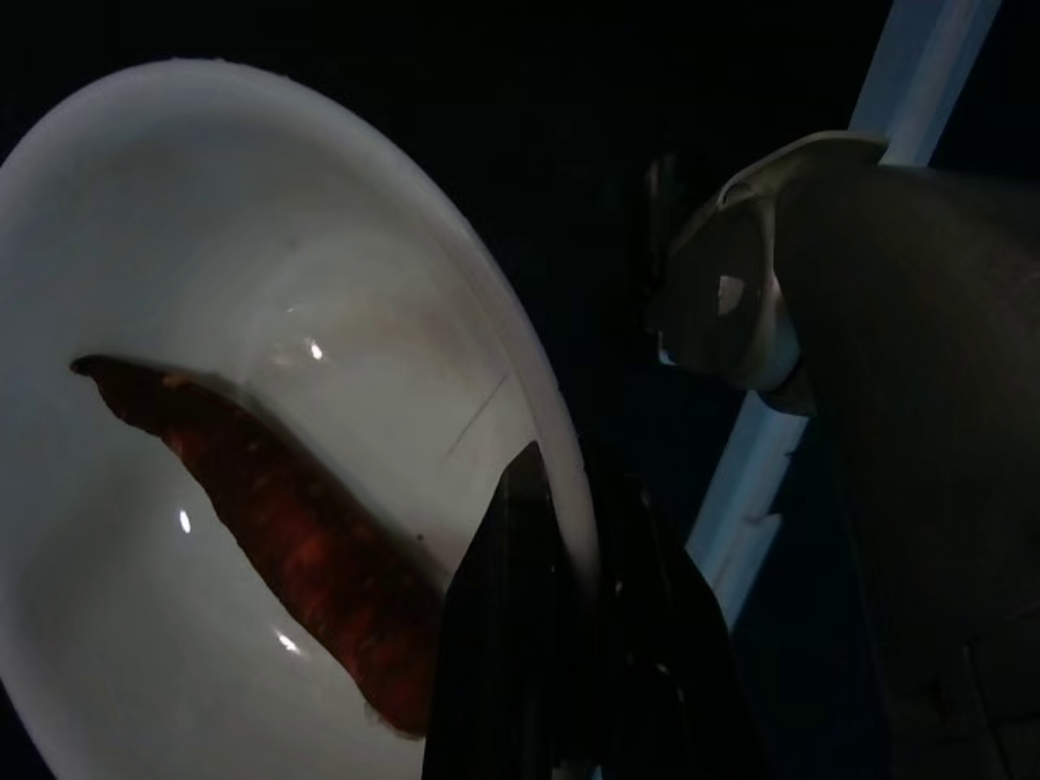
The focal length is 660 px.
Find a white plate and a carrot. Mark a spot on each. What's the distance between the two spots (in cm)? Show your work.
White plate: pixel (203, 218), depth: about 11.9 cm
Carrot: pixel (319, 551), depth: about 13.4 cm
Offset in the image plane: about 6.6 cm
Depth offset = 13.4 - 11.9 = 1.5 cm
Distance = sqrt(offset in the image plane^2 + depth offset^2) = sqrt(6.6^2 + 1.5^2) = 6.8 cm
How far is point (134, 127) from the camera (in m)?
0.093
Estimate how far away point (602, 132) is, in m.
0.558
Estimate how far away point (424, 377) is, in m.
0.126
